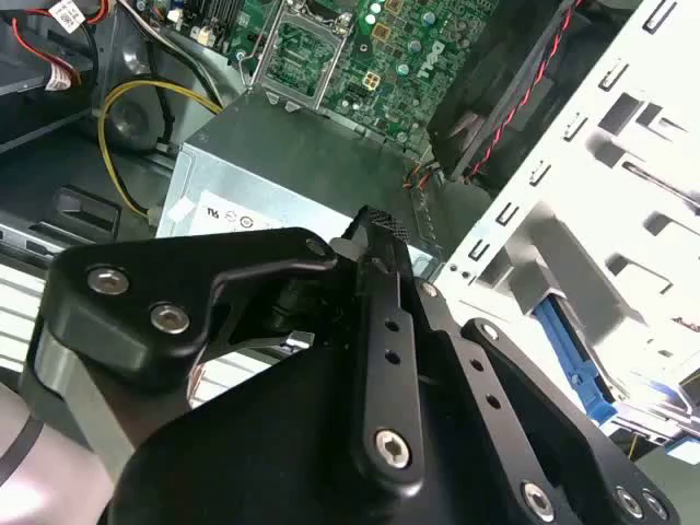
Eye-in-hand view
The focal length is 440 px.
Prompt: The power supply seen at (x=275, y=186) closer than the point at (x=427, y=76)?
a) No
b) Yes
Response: b)

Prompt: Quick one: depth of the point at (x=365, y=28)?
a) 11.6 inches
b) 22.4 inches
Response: a)

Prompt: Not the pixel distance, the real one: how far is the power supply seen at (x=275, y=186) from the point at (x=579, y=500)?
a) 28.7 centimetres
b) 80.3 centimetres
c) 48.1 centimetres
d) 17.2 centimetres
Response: d)

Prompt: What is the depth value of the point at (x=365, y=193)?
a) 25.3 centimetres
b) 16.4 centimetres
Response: a)

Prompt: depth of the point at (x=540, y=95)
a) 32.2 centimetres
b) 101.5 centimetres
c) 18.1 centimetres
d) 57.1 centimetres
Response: c)

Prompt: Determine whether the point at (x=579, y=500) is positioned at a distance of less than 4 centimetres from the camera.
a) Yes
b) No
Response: b)

